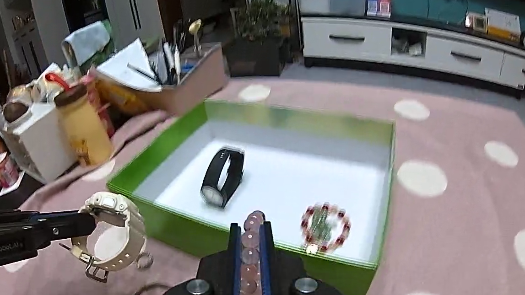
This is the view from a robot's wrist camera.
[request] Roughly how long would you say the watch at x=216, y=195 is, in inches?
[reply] 2.8 in
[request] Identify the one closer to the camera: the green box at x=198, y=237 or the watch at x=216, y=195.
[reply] the green box
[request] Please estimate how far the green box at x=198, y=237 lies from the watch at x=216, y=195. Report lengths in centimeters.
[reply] 8.0 cm
